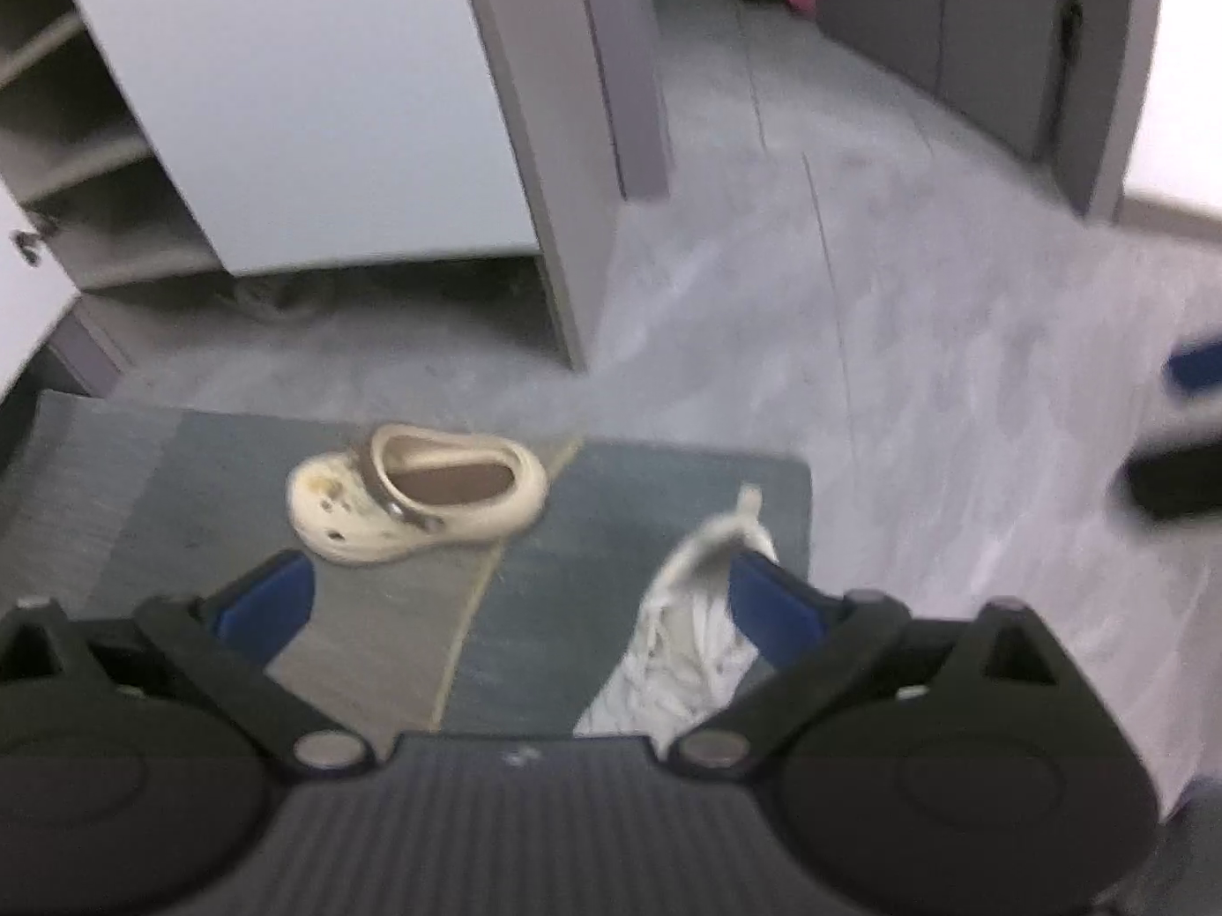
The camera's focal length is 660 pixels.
Turning the picture 90 degrees clockwise into portrait, which half would hold the pale shoe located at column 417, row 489, the top or bottom?
=> top
Turning the picture a quarter turn counterclockwise, is the white sneaker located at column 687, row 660 then below or above the pale shoe?
=> above
